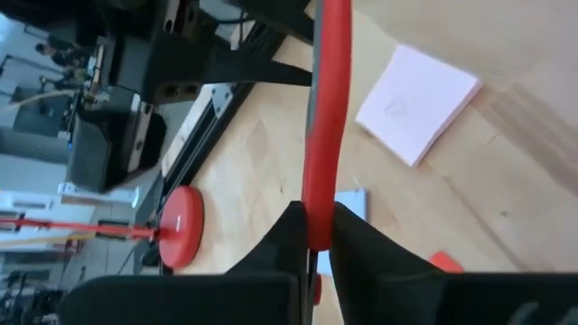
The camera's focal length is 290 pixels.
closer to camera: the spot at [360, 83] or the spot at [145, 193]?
spot at [360, 83]
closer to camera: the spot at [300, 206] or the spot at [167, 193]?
spot at [300, 206]
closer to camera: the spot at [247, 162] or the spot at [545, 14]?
spot at [545, 14]
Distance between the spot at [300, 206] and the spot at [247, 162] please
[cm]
33.3
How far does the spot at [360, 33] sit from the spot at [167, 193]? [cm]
50.8
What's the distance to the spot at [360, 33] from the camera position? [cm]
30.4
